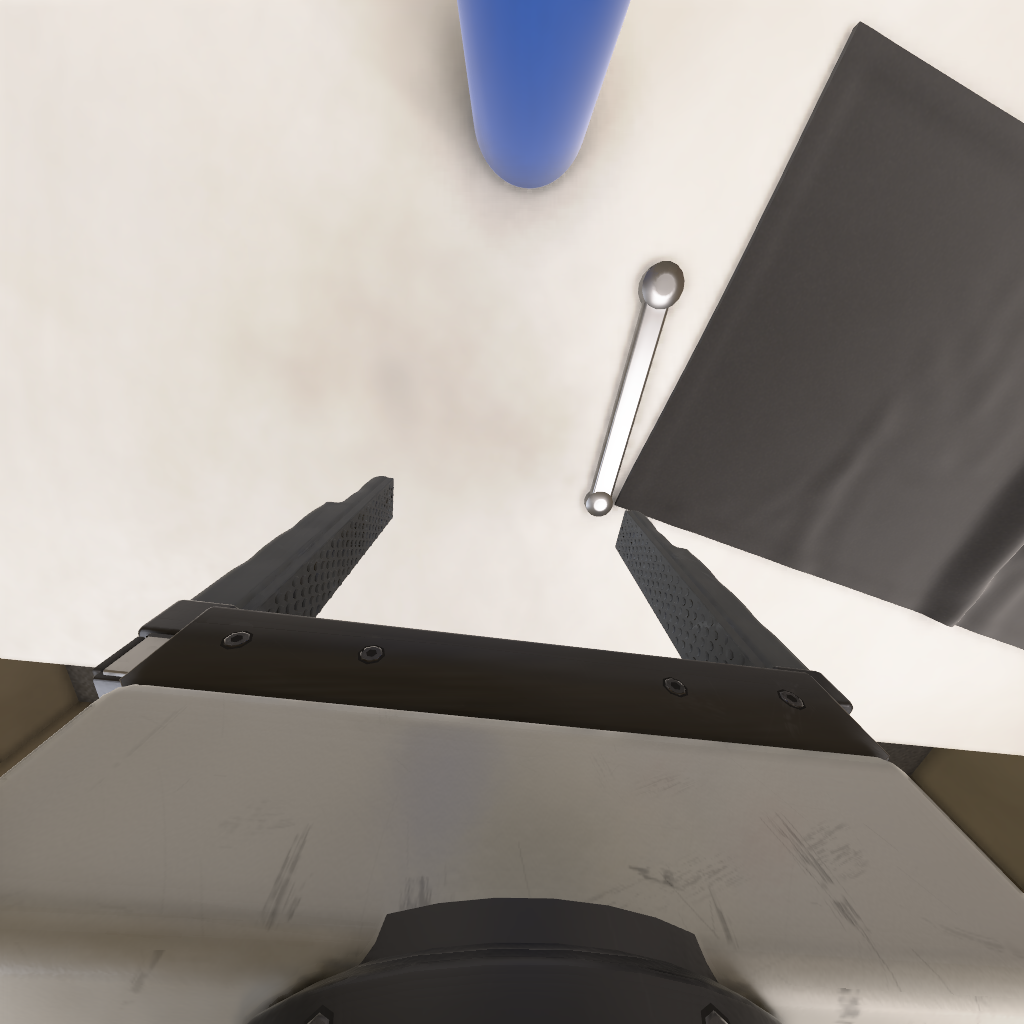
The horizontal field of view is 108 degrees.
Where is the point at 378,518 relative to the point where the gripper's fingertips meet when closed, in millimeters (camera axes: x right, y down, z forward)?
(-64, 2, -27)

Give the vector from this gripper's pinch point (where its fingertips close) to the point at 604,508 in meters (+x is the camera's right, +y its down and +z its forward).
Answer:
(0.076, -0.004, 0.088)

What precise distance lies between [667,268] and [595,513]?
0.173 meters

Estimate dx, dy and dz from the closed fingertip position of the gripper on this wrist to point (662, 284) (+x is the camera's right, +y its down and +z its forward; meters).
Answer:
(0.100, -0.149, 0.031)

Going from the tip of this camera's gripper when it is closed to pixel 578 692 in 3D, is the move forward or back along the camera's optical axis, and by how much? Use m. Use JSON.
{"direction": "back", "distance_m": 0.141}

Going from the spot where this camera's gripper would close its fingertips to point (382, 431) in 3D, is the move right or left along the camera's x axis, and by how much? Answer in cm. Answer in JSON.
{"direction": "left", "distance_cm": 9.8}

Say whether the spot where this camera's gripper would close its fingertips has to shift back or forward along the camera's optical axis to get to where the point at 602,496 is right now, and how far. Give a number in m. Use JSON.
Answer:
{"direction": "forward", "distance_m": 0.085}

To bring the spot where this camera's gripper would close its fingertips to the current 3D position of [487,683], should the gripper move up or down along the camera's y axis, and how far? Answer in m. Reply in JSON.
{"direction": "down", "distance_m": 0.030}

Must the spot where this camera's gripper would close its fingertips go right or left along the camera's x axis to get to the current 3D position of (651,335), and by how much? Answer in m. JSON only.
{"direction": "right", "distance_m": 0.098}

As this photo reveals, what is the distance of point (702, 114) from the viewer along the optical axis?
21.7 cm

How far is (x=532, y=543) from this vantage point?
0.320 m

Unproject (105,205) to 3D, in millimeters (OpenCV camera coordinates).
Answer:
(-253, -191, 229)

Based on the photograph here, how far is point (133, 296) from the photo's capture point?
0.248 meters

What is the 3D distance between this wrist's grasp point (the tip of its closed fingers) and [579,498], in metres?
0.113

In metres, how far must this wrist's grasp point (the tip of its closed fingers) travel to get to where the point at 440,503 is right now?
0.113

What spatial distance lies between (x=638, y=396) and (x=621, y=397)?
1.2 cm

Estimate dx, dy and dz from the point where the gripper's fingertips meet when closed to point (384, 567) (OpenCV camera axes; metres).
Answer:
(-0.111, 0.048, 0.118)

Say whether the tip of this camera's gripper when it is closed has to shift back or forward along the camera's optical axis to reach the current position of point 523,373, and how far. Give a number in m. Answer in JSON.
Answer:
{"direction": "forward", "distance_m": 0.060}

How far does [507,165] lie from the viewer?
0.673 feet
